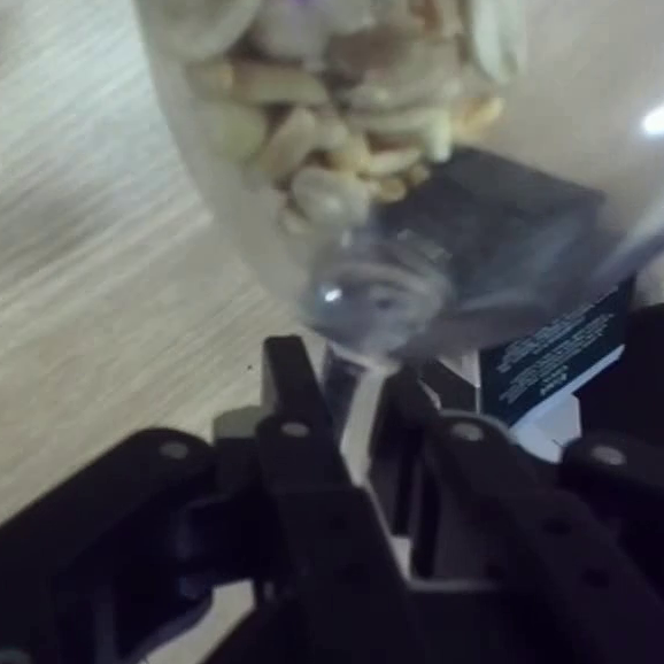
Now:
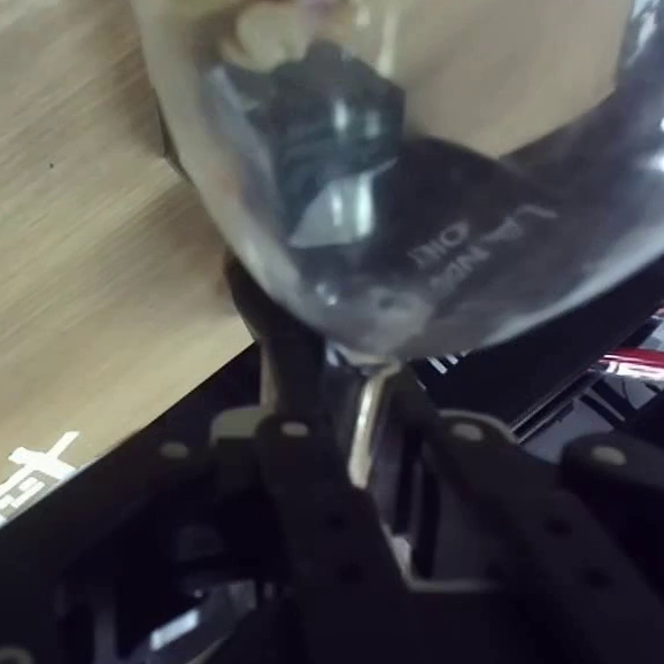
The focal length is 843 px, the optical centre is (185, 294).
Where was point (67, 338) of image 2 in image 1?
hidden
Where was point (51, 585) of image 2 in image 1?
on the gripper
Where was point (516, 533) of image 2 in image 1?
on the gripper
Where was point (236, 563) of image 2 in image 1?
on the gripper
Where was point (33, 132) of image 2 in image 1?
[231, 331]
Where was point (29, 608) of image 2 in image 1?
on the gripper
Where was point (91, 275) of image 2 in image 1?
hidden
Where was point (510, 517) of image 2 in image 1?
on the gripper
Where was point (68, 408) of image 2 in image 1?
hidden
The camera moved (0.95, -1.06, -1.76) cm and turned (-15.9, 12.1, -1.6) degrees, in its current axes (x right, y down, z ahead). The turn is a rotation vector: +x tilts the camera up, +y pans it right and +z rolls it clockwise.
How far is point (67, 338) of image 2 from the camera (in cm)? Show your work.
Same point in image 1: hidden, so can't triangulate
Depth by eye ≈ 41.8 cm
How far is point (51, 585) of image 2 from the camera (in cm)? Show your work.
Same point in image 1: it moves with the camera, so can't triangulate
Depth by eye ≈ 9.2 cm
